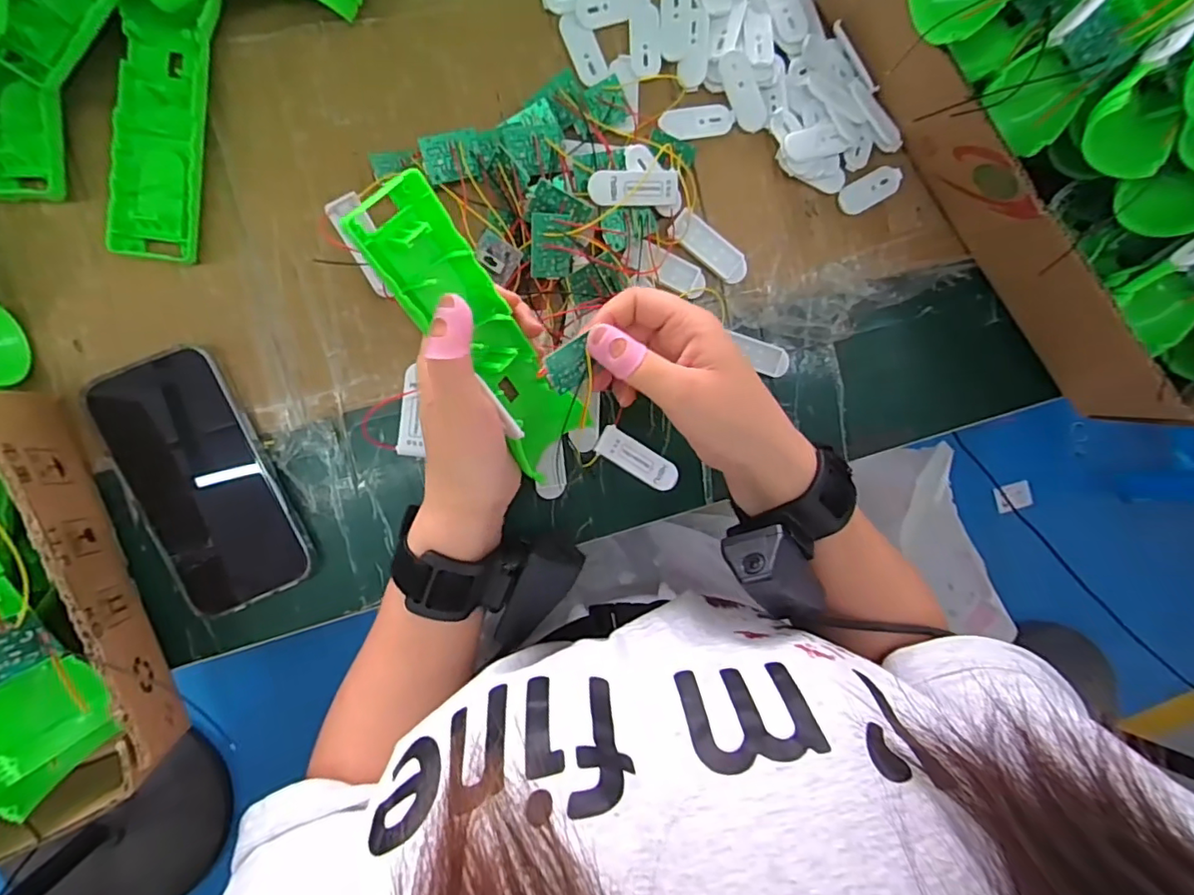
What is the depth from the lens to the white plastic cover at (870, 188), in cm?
38.9
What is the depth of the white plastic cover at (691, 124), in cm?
37.1
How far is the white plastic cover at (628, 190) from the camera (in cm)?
35.1
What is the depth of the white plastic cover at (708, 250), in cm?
37.3
